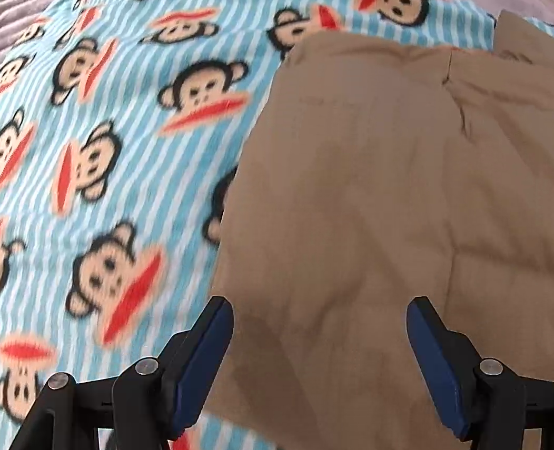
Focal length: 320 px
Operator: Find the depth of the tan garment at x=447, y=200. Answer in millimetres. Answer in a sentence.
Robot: The tan garment at x=447, y=200 appears at a camera distance of 147 millimetres.
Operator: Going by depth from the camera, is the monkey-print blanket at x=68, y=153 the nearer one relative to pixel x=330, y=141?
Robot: nope
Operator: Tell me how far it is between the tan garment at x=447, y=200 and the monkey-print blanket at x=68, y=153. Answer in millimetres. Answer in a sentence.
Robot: From the tan garment at x=447, y=200 to the monkey-print blanket at x=68, y=153 it is 285 millimetres.
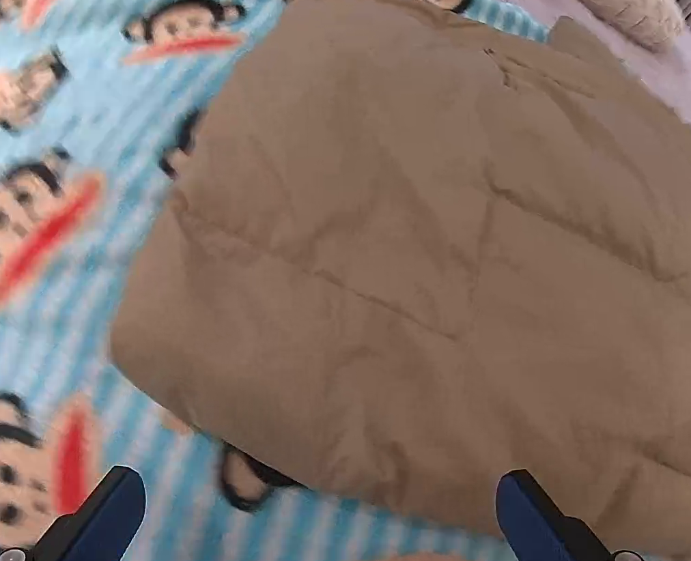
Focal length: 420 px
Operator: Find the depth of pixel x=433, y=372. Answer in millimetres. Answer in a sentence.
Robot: Pixel x=433, y=372 appears at a camera distance of 143 millimetres.
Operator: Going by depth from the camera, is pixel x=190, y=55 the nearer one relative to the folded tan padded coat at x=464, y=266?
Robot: nope
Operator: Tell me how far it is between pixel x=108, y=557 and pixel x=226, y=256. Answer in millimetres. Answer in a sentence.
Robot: From pixel x=108, y=557 to pixel x=226, y=256 it is 100 millimetres.
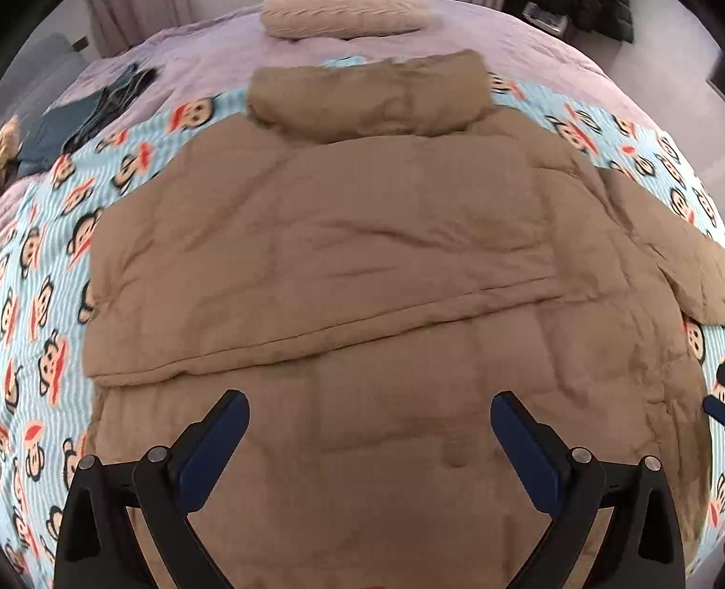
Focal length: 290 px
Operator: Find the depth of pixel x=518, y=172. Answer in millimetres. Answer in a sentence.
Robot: Pixel x=518, y=172 appears at a camera distance of 188 millimetres.
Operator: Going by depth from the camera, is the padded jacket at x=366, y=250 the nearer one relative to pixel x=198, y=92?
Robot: yep
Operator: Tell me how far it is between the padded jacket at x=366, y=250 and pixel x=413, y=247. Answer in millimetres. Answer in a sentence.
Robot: From the padded jacket at x=366, y=250 to pixel x=413, y=247 it is 28 millimetres.
